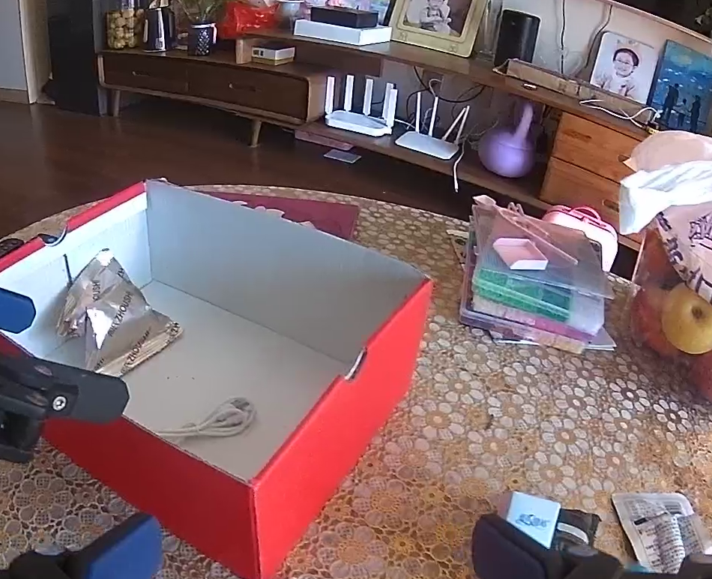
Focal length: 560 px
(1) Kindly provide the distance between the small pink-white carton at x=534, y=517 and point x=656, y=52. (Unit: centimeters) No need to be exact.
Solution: 179 cm
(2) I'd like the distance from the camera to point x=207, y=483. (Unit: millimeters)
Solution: 245 mm
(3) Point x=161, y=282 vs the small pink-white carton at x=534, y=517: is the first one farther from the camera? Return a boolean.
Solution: True
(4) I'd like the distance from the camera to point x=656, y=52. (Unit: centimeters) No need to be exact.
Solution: 153 cm
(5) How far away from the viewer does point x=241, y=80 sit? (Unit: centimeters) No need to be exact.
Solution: 199 cm
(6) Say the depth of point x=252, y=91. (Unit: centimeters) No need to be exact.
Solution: 199 cm
